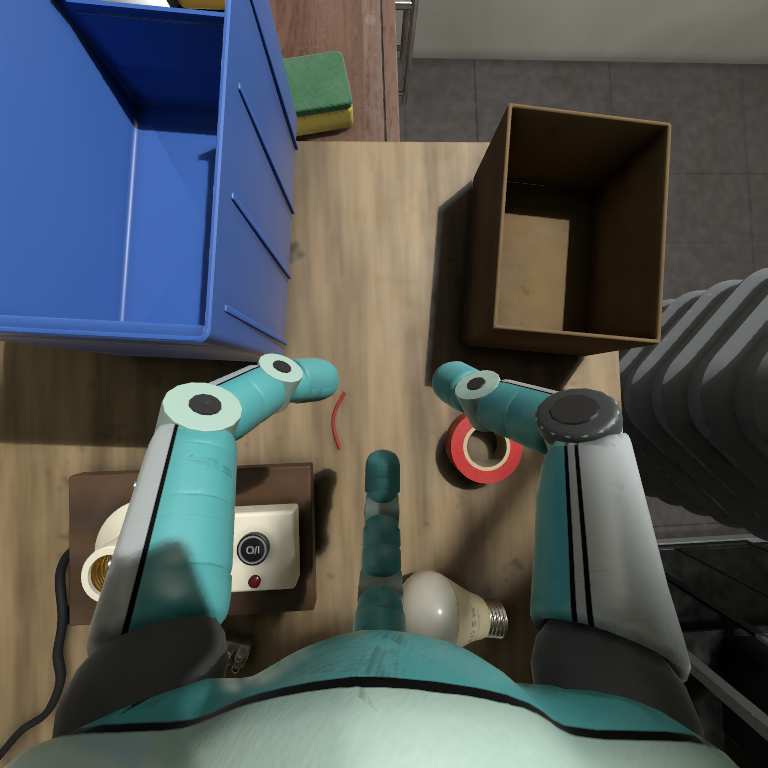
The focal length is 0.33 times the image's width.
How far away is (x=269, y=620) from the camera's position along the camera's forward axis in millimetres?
250

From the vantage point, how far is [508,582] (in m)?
0.260

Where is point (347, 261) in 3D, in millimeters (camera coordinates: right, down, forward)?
(-34, -112, 262)

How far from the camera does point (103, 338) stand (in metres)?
0.132

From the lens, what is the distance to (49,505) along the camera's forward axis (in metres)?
0.245

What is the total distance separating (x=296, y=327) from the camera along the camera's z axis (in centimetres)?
25.8

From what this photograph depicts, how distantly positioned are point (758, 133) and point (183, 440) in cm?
235.7

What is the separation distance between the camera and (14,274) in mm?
175

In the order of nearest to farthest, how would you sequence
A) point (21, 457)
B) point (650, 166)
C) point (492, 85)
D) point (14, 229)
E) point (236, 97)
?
point (236, 97)
point (14, 229)
point (650, 166)
point (21, 457)
point (492, 85)

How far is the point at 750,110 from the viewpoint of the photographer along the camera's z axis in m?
1.259

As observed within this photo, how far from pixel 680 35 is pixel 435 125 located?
103.7cm

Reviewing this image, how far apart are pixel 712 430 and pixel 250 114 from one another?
560 mm

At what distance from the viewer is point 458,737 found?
0.020 meters

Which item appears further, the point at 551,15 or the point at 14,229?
the point at 551,15

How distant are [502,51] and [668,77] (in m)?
0.754

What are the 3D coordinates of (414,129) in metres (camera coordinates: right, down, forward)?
(0.128, -1.064, 1.191)

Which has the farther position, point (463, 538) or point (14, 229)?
point (463, 538)

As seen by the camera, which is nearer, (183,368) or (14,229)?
(14,229)

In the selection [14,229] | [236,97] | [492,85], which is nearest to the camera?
[236,97]

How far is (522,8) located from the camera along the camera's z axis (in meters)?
1.055

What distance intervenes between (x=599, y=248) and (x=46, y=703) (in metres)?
0.621

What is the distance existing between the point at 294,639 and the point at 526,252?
1.335ft

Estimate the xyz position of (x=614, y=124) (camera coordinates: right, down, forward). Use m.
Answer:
(0.167, -0.188, 0.206)
